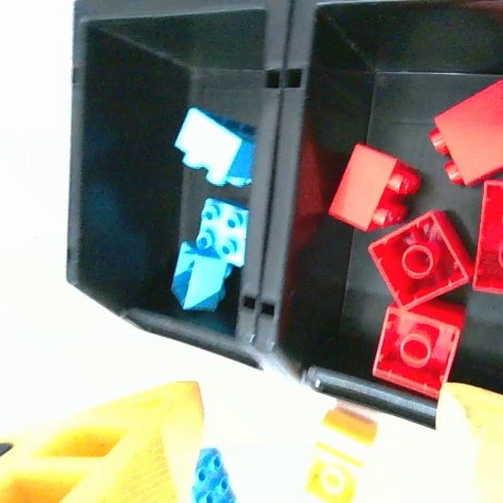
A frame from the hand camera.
- If this shot were displayed unmirrored, unlike a selfie preview, is the small blue brick located at column 222, row 237 on the left or right of the red lego located at column 499, row 127?
- left
- Working right-to-left across the frame, which of the red lego located at column 499, row 127 and the small blue brick located at column 222, row 237 gets handled last, the small blue brick located at column 222, row 237 or the red lego located at column 499, row 127?
- the small blue brick
- Moving at the same steady speed straight from the camera, which could the gripper reach first, the red lego located at column 499, row 127 or the small blue brick located at column 222, row 237?
- the red lego
